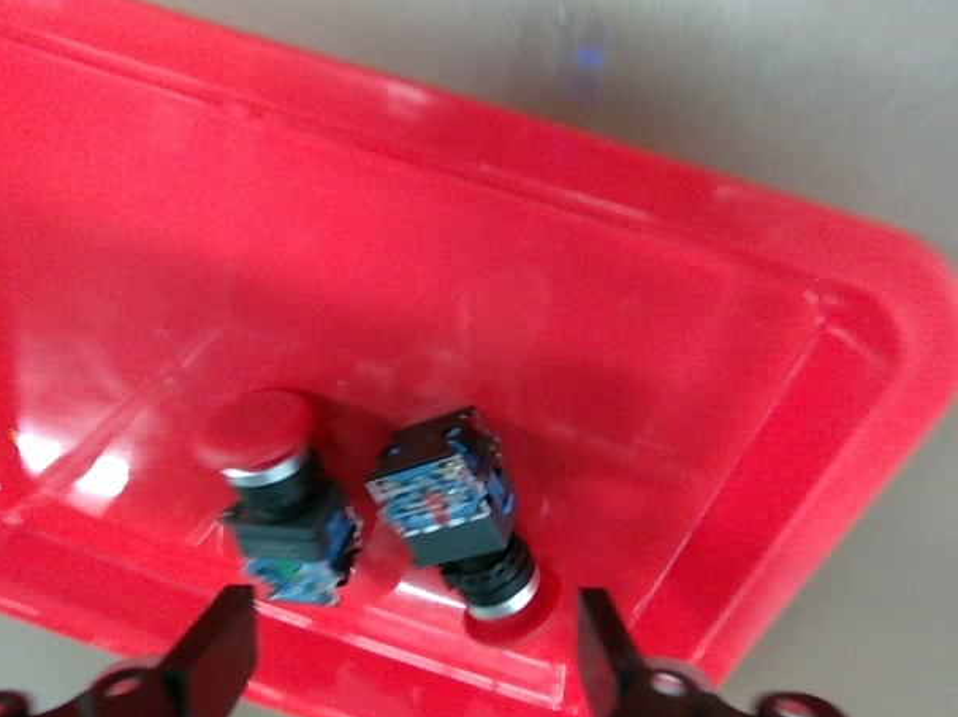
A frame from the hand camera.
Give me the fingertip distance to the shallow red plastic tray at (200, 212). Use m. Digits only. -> 0.136
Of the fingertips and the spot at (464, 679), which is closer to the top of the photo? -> the fingertips
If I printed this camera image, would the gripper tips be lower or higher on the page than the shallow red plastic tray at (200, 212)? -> lower
